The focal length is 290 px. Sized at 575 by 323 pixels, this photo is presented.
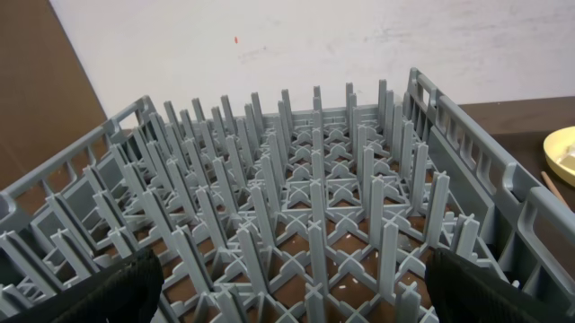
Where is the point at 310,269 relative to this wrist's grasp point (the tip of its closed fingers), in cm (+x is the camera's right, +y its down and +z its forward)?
(2.1, 6.9, 18.4)

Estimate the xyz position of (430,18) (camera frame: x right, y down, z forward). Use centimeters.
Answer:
(24.4, -24.9, 50.1)

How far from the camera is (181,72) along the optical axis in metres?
0.599

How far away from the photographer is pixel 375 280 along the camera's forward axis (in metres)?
0.254

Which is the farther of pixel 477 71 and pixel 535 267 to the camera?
pixel 477 71

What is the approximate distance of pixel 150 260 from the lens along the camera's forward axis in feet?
0.293

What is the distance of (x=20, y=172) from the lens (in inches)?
19.21

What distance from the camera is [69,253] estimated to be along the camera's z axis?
245mm

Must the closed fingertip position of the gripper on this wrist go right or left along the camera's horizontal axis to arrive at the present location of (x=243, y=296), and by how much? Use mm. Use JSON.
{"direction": "left", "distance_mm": 39}

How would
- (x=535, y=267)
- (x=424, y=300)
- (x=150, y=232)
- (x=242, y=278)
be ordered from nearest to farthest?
(x=535, y=267)
(x=424, y=300)
(x=242, y=278)
(x=150, y=232)

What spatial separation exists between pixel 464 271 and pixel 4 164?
2.090 ft

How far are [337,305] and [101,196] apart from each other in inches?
9.49

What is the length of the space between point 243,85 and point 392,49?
11.57 inches

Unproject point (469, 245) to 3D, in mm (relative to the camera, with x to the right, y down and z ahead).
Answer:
(127, 59, 204)

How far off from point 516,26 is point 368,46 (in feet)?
0.807

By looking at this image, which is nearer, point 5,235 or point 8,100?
point 5,235

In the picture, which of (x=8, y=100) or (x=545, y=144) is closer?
(x=545, y=144)

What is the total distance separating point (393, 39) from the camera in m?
0.524

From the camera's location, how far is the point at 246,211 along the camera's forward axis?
351mm

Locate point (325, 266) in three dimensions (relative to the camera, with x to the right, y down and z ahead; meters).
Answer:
(0.028, 0.082, 0.229)

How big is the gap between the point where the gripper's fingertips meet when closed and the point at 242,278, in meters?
0.200

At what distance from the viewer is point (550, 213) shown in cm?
18.9

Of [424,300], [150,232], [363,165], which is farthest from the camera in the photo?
[150,232]

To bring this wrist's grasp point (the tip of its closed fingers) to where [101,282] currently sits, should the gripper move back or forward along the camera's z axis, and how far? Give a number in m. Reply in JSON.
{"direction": "back", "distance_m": 0.027}

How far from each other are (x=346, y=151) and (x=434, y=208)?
21.3 centimetres

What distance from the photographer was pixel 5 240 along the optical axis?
0.801 ft

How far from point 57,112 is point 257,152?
409 millimetres
